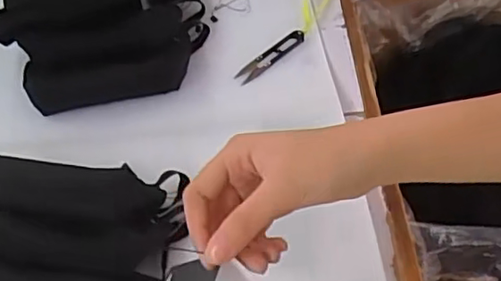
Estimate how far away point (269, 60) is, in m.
0.731
